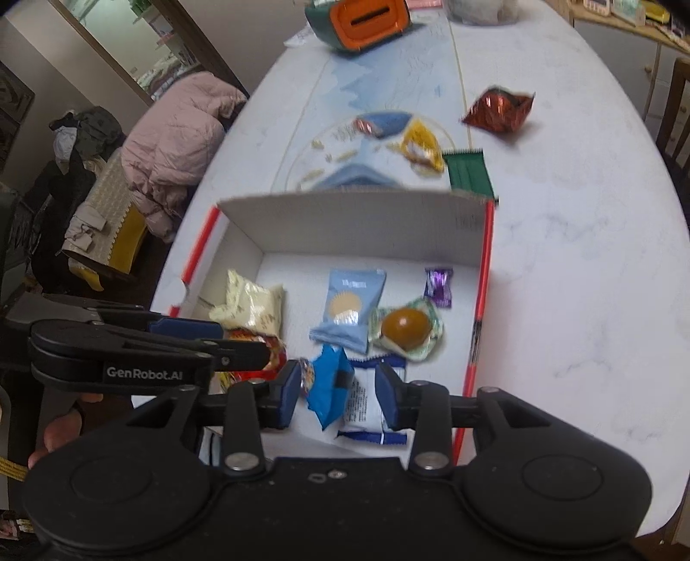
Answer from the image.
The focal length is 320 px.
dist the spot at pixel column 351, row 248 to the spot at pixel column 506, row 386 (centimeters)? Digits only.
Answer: 21.3
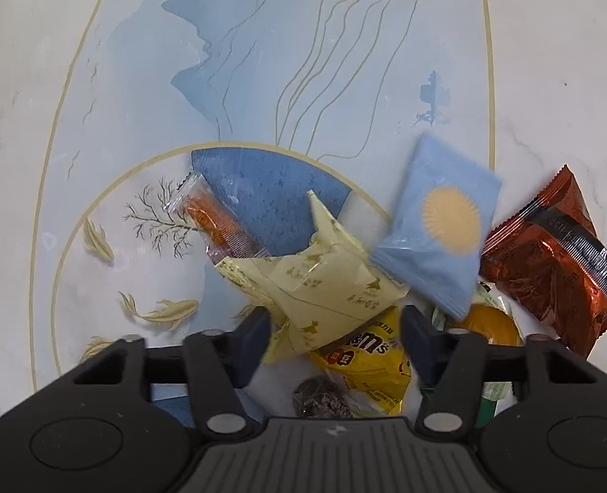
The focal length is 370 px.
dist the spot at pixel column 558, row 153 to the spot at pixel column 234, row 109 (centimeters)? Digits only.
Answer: 21.0
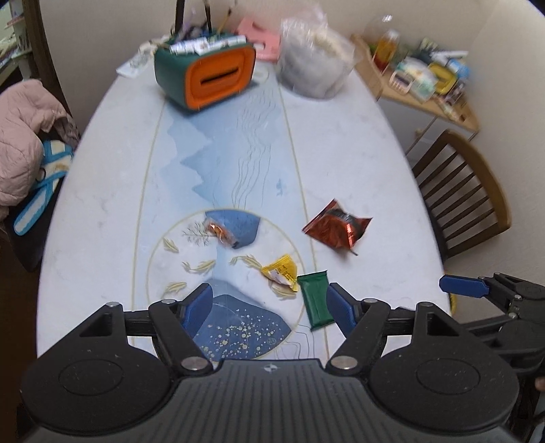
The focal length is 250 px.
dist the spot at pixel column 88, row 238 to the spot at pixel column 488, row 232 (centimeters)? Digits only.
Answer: 120.8
